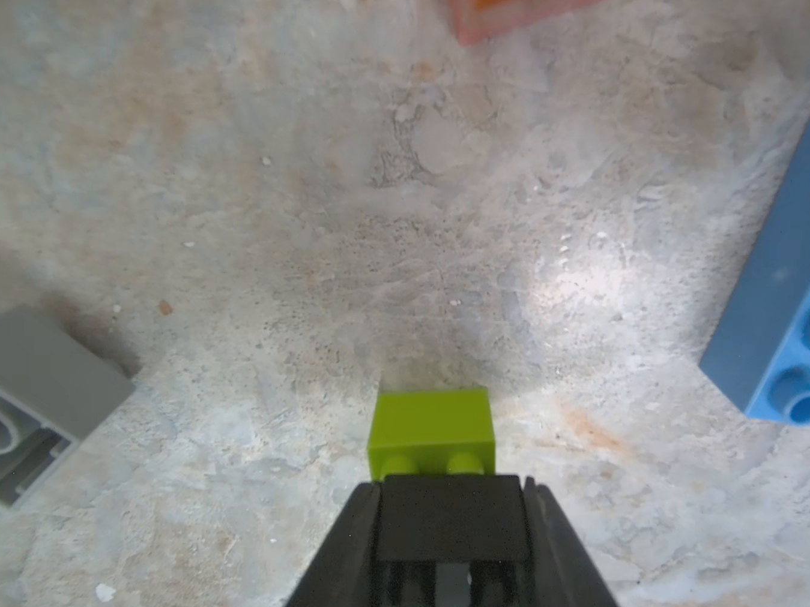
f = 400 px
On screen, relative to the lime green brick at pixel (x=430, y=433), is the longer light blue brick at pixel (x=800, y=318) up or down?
up
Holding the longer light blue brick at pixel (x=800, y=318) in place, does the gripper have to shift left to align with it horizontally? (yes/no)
No
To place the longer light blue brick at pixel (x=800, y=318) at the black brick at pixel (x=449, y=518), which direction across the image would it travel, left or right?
left
